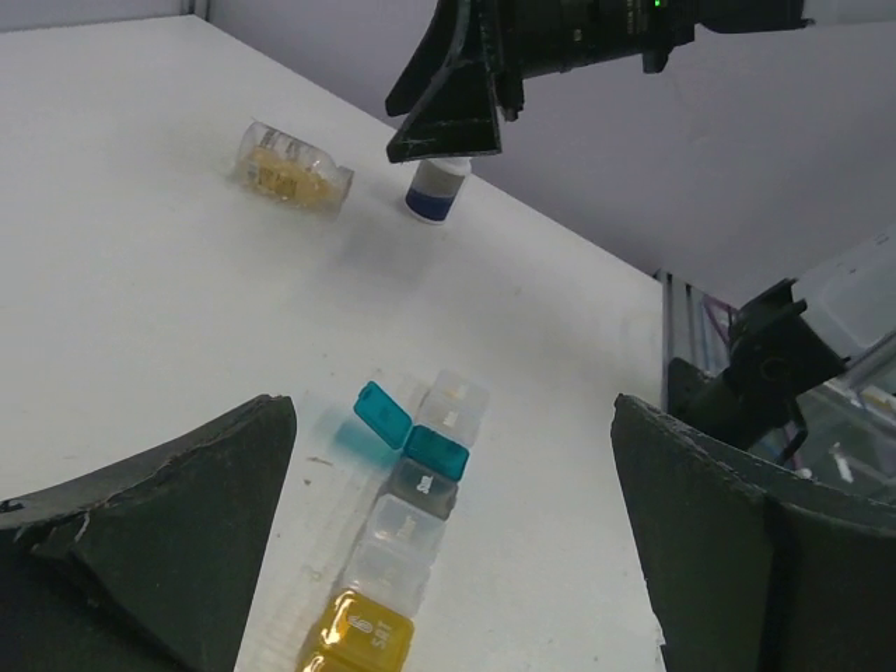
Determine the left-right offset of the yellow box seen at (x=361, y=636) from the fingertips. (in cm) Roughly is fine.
4 cm to the left
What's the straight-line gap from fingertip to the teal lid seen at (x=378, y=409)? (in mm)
184 mm
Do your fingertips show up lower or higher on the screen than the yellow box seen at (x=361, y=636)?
higher
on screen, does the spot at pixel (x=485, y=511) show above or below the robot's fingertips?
below
